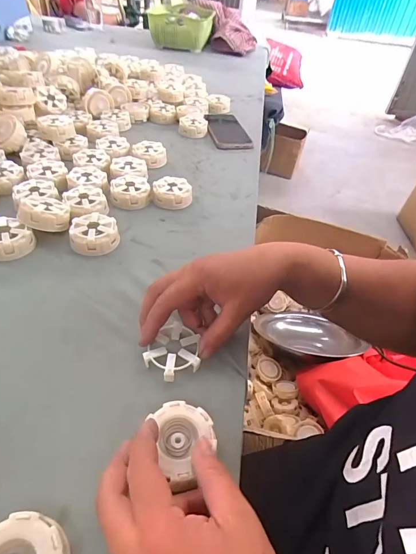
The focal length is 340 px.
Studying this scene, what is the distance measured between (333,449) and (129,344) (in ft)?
0.729

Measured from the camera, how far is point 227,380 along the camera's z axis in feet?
1.106

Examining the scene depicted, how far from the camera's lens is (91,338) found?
35.4 cm

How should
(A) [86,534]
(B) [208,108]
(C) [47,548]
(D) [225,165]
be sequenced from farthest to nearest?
(B) [208,108] > (D) [225,165] > (A) [86,534] > (C) [47,548]

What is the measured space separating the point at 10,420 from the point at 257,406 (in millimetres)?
580

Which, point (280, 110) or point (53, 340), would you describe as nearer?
point (53, 340)

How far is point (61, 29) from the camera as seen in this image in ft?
3.666

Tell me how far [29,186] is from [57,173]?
0.160 feet

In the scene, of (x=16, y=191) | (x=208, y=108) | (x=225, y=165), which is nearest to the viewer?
(x=16, y=191)

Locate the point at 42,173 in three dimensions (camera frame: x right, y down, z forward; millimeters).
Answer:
(-247, -155, 514)

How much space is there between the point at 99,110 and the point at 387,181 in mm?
1743

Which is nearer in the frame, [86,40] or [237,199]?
[237,199]

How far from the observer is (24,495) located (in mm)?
249

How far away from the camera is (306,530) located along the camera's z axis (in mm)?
284

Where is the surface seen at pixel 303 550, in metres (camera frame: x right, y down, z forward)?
(0.075, 0.217, 0.274)

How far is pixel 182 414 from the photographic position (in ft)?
0.937

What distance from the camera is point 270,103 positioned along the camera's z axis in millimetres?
1390

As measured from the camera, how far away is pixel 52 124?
0.573 meters

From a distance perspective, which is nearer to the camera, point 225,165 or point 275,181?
point 225,165

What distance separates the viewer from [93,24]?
116.1cm

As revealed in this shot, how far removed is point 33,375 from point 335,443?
0.292 metres

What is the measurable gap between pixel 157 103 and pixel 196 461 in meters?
0.735

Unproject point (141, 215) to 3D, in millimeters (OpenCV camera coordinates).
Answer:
(-99, -91, 512)
